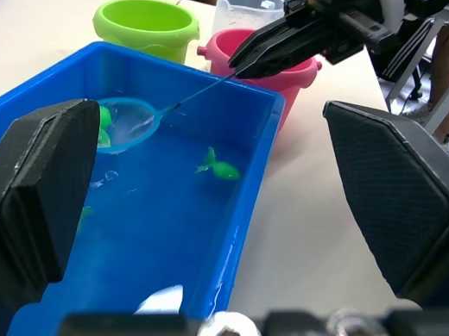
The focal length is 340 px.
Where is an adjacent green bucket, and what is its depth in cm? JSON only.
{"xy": [162, 36], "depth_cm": 33.3}
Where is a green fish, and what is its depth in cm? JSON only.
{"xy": [224, 170], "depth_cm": 28.7}
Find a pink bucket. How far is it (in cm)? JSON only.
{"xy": [296, 77], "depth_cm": 27.1}
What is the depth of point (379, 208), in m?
0.073
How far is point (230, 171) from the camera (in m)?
0.287
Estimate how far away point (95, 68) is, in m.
0.323
